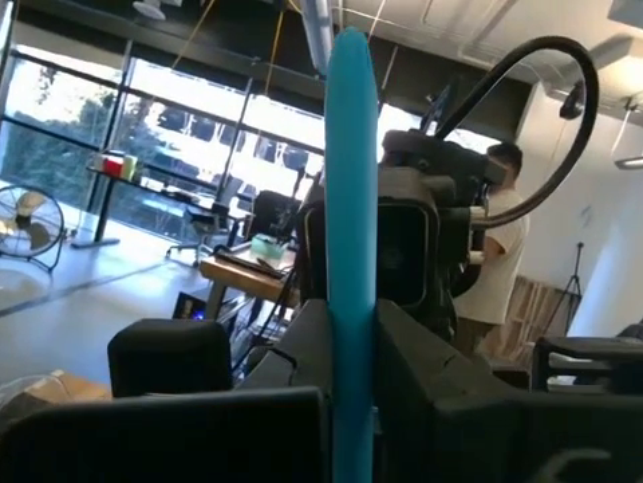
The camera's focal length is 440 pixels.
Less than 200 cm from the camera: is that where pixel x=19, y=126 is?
nope
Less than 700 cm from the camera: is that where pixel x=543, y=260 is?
yep
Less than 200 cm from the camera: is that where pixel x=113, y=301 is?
nope
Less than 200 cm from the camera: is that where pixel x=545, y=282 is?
nope
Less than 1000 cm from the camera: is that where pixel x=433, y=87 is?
yep
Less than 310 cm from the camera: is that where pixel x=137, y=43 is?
nope
